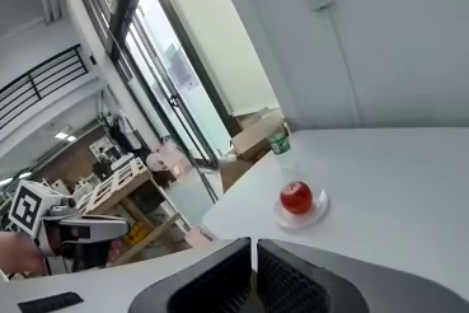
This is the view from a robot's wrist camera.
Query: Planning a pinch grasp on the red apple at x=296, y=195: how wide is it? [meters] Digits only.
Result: 0.074
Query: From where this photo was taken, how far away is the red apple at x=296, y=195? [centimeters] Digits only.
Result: 42.8
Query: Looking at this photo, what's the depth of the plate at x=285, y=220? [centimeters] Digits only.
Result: 42.9
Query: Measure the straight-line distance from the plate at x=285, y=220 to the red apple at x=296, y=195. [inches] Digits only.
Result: 2.6
